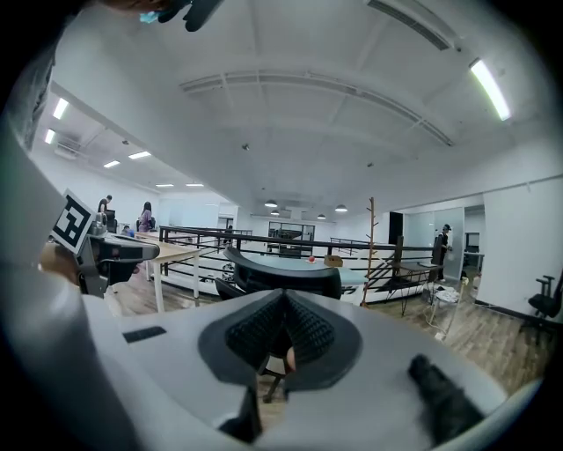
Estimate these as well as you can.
For this image, is the camera closer to pixel (318,117) or not, when compared with pixel (180,221)? Reply YES or NO. YES
For this image, is the camera closer to pixel (247,102) or not, when compared with pixel (357,142)? Reply YES or NO. YES
For this image, is the camera closer to pixel (314,162) or not, when compared with pixel (325,138)? Reply YES or NO. NO
Camera distance of pixel (346,110) in feet? The camera is 6.8 feet from pixel (346,110).
